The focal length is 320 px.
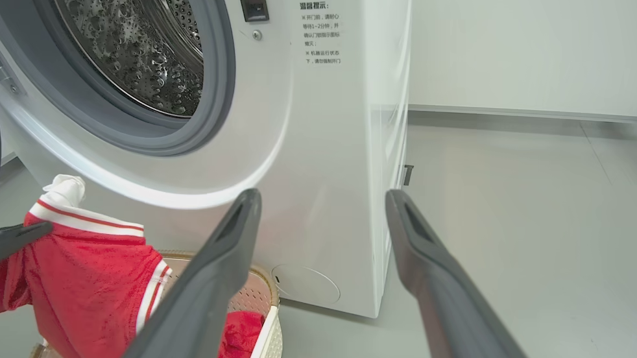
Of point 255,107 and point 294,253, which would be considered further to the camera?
point 294,253

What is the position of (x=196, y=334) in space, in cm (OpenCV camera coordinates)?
(-2.4, 3.1, 6.1)

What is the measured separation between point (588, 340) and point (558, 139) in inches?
22.28

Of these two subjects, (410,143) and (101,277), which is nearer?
(101,277)

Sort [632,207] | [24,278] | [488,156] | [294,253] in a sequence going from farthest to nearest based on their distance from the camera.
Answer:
1. [488,156]
2. [632,207]
3. [294,253]
4. [24,278]

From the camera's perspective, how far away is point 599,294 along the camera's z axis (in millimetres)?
495

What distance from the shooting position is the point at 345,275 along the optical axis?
1.410 ft

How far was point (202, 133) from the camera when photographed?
35.9cm

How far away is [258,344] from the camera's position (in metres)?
0.34

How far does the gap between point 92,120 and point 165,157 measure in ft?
0.35

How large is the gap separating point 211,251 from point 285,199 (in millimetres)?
284

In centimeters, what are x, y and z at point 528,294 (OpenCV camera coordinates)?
(34.1, 18.8, 50.9)

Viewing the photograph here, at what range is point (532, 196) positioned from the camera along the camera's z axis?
686 millimetres

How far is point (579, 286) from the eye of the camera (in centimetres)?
51.1

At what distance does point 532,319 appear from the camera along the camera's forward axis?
476 mm

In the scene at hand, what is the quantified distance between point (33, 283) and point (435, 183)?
721 mm

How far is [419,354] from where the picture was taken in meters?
0.45
